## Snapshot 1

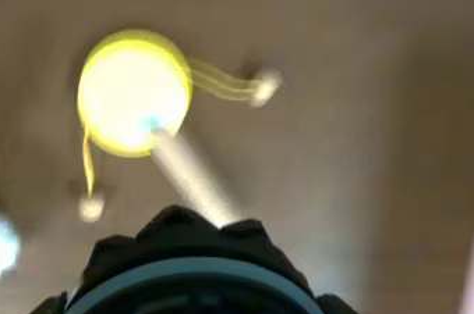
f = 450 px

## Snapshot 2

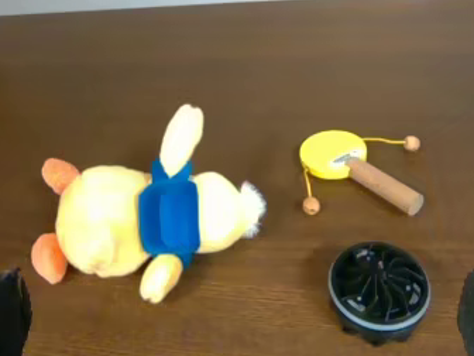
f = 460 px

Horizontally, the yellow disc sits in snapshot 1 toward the left.
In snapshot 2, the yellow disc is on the right.
